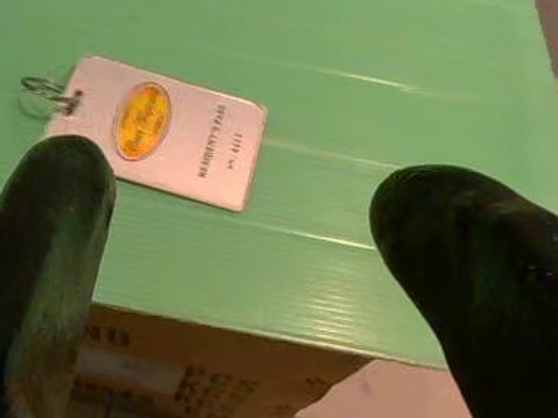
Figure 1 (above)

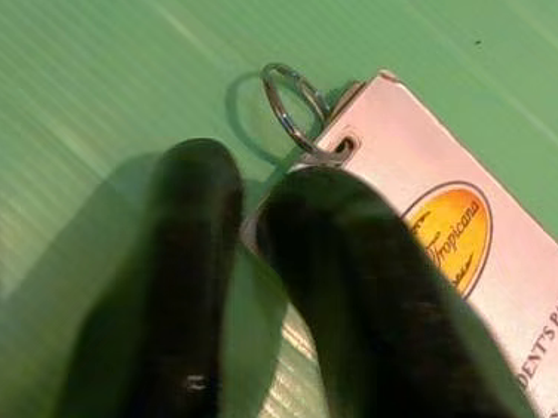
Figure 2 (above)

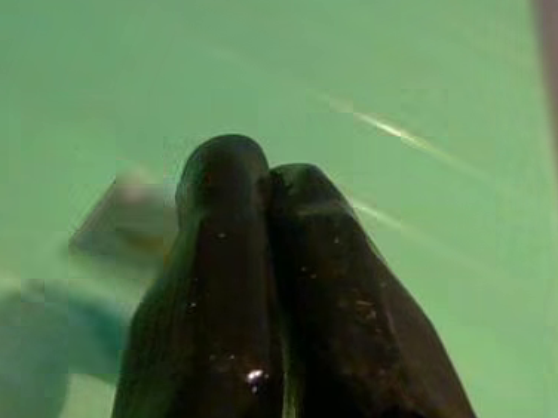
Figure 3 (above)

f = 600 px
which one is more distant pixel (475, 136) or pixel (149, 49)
Pixel (475, 136) is further.

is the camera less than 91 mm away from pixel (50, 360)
no

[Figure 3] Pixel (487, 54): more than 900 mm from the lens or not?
no

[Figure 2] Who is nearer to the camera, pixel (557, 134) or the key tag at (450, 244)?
The key tag at (450, 244) is closer.

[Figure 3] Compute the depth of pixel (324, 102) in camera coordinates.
Close to 284 mm.

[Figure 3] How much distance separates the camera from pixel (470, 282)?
Its depth is about 247 mm.

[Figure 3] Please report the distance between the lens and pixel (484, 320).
Estimated at 237 mm.

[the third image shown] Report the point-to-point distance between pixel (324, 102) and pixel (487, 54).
About 147 mm.

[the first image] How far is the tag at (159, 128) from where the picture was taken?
The camera is 211 mm from the tag at (159, 128).

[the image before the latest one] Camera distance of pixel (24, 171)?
Somewhere near 100 mm.

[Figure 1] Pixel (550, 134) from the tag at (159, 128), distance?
About 155 mm apart.

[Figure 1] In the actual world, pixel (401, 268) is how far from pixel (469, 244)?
Just about 20 mm.

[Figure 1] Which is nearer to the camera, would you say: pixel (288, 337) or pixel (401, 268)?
Closer: pixel (401, 268)

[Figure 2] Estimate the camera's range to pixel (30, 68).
104 mm or so.

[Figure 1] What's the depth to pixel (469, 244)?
The depth is 83 mm.

